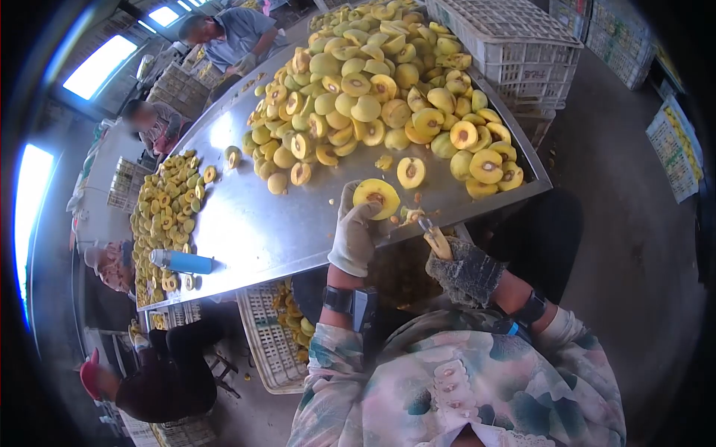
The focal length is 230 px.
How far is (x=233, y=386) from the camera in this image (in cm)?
94.8

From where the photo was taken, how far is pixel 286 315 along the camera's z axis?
2.709 feet

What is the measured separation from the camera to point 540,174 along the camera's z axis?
0.33 metres

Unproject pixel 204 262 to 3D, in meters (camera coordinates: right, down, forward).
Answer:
(-0.569, 0.113, 0.657)

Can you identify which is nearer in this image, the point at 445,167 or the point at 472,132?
the point at 472,132

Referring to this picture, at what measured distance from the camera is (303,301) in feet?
1.63

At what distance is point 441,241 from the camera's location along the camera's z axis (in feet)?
1.00

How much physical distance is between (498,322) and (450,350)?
79 mm

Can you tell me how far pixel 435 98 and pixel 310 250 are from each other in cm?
43.7

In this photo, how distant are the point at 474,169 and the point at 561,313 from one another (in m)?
0.29

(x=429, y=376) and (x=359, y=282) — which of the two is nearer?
(x=429, y=376)

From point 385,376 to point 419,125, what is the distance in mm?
438

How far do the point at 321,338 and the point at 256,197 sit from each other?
1.617ft

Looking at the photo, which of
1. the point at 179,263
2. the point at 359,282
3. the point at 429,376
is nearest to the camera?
the point at 429,376

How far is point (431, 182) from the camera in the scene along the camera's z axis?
0.47 metres

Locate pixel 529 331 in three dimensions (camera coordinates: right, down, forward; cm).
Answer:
(23.9, 14.6, 24.5)

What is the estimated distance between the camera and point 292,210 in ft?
1.88

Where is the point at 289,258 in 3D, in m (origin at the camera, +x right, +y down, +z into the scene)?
(-0.188, 0.068, 0.543)

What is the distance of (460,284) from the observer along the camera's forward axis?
0.912 feet

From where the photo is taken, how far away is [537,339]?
0.23 m

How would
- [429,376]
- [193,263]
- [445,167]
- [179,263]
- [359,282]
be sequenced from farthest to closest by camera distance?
[193,263]
[179,263]
[445,167]
[359,282]
[429,376]

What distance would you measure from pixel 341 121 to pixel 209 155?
0.78m
